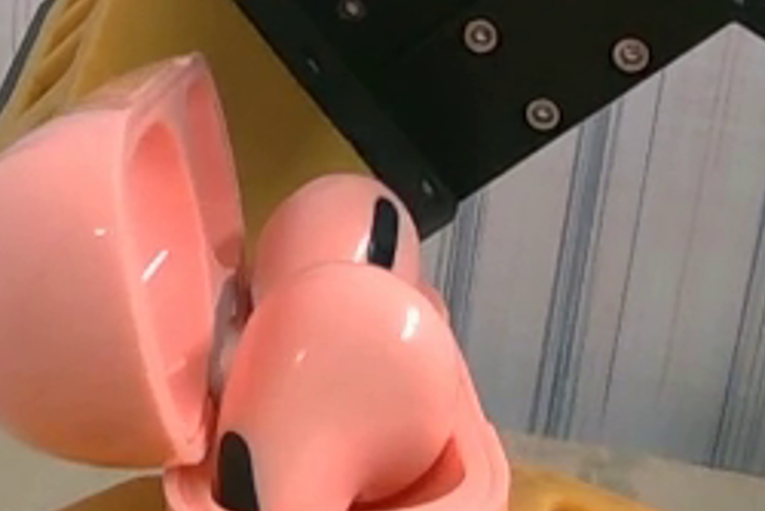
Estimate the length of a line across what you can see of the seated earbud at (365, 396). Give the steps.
Real span ≈ 1.4 cm
Edge pixels: (228, 381), (456, 406)
Span in pixels = √((456 − 228)² + (406 − 381)²) = 229 px
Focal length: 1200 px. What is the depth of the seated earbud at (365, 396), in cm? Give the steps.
Depth = focal length × real span ÷ span in pixels = 1200 × 1.4 ÷ 229 = 7.3 cm
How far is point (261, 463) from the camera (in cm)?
7.1
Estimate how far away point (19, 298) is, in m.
0.069
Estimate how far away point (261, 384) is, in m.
0.073
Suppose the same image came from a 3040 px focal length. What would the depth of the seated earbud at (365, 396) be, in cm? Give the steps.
Depth = focal length × real span ÷ span in pixels = 3040 × 1.4 ÷ 229 = 18.6 cm
